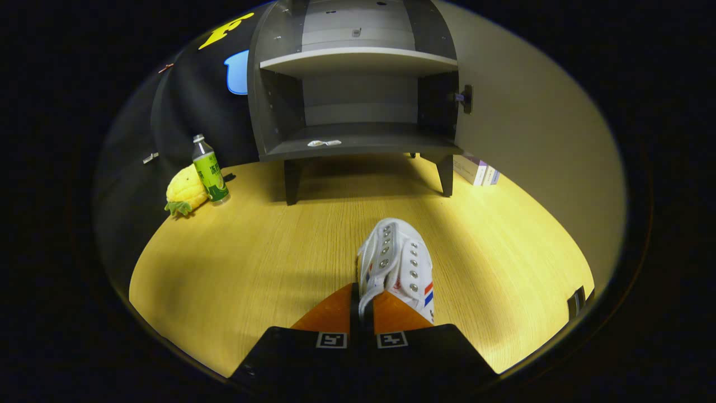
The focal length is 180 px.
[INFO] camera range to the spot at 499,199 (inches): 14.3
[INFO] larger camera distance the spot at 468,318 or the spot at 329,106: spot at 329,106
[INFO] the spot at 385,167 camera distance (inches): 19.8
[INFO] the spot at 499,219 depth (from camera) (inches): 11.9
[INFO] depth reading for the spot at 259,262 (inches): 9.3
